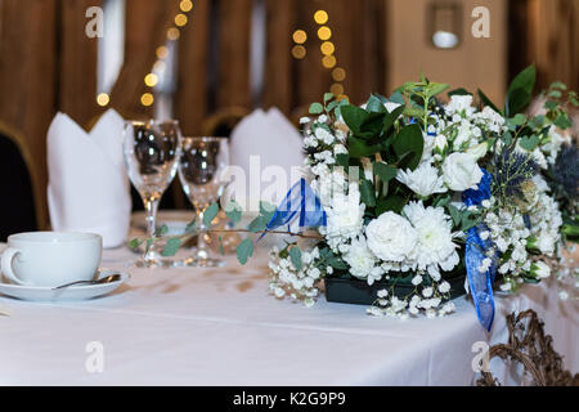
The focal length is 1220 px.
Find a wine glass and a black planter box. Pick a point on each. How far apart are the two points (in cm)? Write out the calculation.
Wine glass: pixel (152, 171), depth ~ 168.8 cm
Black planter box: pixel (371, 291), depth ~ 141.1 cm
Gap across the image ~ 32.0 cm
Depth gap = 168.8 - 141.1 = 27.7 cm
Total distance = sqrt(gap across the image**2 + depth gap**2) = sqrt(32.0**2 + 27.7**2) = 42.3 cm
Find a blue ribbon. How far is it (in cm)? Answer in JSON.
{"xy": [479, 255], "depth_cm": 140.9}
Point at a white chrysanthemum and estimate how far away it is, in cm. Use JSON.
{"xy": [432, 237], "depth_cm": 136.1}
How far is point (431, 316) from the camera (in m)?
1.359
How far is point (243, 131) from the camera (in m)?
2.391
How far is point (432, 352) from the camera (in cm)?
125.1
